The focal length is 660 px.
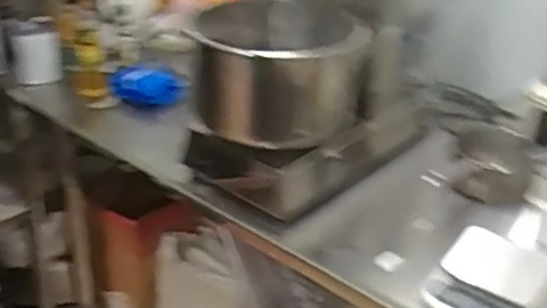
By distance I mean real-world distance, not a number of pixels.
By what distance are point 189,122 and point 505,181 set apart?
22.79 inches

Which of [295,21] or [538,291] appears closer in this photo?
[538,291]

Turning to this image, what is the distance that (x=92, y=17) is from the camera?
1.586 meters

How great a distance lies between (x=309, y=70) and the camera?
104.3 cm

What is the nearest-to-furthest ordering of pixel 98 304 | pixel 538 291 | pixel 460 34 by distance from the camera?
pixel 538 291 → pixel 460 34 → pixel 98 304

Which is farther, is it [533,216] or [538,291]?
[533,216]

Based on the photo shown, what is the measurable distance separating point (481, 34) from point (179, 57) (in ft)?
2.263

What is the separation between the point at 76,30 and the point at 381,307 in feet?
3.195

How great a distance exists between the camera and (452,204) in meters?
1.193

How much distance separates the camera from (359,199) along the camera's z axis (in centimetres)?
124.0

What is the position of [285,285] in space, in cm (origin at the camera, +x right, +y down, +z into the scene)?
(2.7, 30.1, 152.0)

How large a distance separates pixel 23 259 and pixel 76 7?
2.252 ft

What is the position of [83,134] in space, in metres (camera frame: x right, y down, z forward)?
(-0.423, -0.045, 1.463)

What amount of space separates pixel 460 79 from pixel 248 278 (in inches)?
26.18

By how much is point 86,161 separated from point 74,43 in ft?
1.630

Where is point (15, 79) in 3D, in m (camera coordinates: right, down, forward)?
(-0.675, -0.195, 1.710)

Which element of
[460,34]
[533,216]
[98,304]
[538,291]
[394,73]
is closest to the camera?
[538,291]

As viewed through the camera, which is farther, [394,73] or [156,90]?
[156,90]

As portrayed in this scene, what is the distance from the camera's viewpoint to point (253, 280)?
1551 mm

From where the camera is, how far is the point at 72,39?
1.549 metres

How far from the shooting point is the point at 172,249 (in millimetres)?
1649

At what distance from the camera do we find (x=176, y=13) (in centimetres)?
180.8

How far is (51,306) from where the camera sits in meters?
2.008
